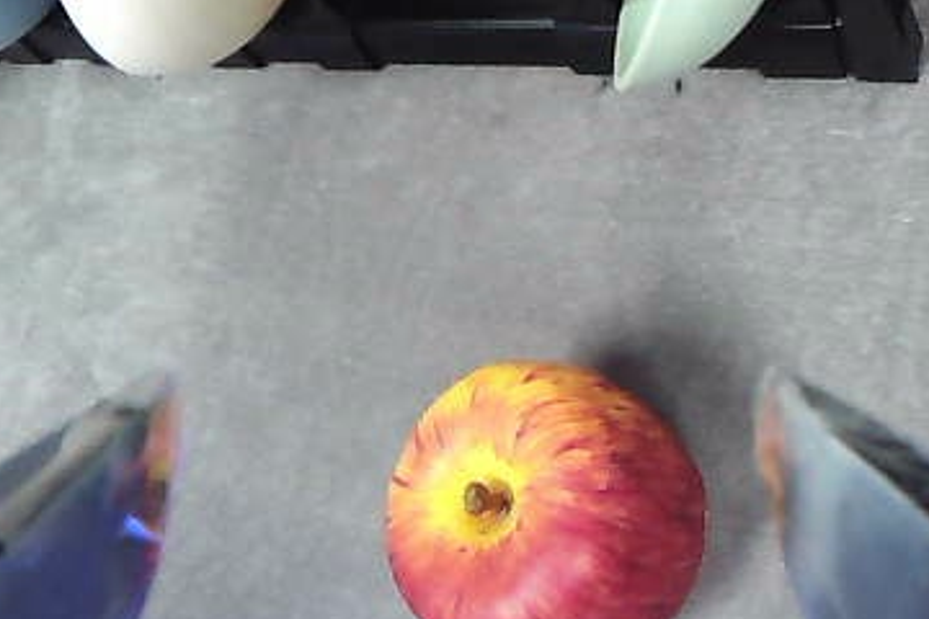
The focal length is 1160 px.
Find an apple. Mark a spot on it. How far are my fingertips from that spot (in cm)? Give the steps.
Where the fingertips would meet: at (473, 401), depth ≈ 13.4 cm
Apple: at (548, 501), depth ≈ 25.2 cm
Forward = object depth − fingertip depth = 25.2 − 13.4 = 11.8 cm
Right of the fingertips ≈ 1.6 cm
Down from the fingertips ≈ 4.5 cm
Straight-line distance = √(forward² + right² + down²) = √(11.8² + 1.6² + 4.5²) = 12.7 cm
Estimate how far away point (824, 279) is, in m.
0.31
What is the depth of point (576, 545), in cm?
24.8
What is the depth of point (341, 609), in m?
0.34
